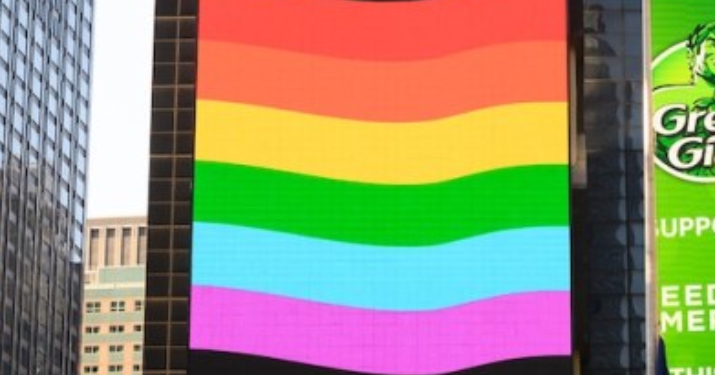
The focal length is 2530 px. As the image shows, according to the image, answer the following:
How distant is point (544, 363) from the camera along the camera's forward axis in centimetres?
7821

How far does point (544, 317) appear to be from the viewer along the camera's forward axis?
259 ft

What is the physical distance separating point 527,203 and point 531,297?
9.88ft

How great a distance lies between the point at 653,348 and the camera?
1742 inches

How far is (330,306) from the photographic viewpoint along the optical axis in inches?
3146

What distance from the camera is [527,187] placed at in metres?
79.9

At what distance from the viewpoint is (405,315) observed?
262 feet

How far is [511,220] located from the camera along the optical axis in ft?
262

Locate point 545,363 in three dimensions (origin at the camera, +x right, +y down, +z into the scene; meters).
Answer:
(5.81, 5.42, 78.21)

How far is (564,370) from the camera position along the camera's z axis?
78.0m

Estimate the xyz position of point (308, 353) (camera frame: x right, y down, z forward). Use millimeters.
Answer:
(-1549, 5220, 79513)

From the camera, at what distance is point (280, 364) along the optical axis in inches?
3126

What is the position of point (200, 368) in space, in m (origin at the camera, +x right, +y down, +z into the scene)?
(-4.91, 5.65, 79.14)
